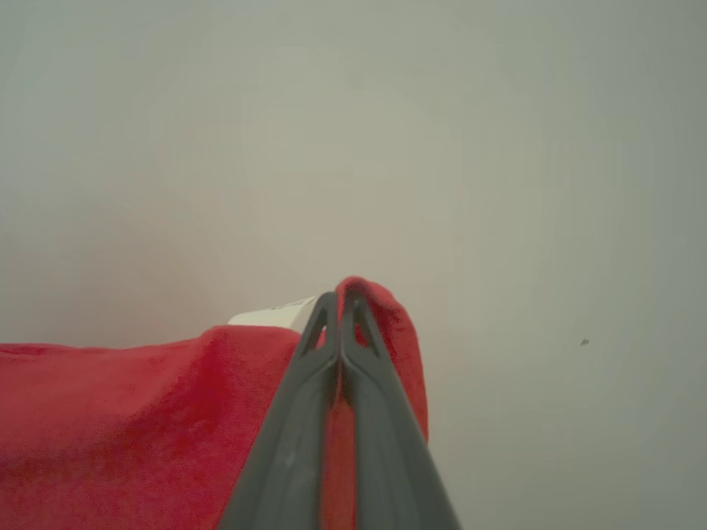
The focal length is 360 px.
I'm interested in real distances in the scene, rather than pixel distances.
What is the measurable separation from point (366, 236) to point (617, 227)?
0.196 m

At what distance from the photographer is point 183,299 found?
0.315 m

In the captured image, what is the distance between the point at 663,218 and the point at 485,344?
0.554ft

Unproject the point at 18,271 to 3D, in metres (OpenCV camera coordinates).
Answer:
(-0.311, 0.006, 0.329)

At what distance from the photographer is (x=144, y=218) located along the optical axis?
0.310 m

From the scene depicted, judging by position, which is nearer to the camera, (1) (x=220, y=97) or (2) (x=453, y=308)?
(2) (x=453, y=308)

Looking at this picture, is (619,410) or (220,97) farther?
(220,97)

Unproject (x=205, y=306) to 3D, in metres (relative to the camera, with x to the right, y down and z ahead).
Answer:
(-0.129, 0.036, 0.314)

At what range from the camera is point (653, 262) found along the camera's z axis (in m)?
0.279

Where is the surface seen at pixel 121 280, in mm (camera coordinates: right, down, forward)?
(-205, 14, 319)

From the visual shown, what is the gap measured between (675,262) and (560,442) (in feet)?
0.565

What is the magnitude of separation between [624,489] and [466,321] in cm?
20.8

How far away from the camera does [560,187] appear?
29.8 cm

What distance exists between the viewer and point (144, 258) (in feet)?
1.032

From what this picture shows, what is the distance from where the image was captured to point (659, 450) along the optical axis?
0.949ft

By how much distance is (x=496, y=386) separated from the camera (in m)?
0.298

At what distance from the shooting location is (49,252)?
1.060 feet

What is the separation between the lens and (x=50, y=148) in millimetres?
317

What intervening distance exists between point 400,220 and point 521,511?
280mm

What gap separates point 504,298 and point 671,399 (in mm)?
166
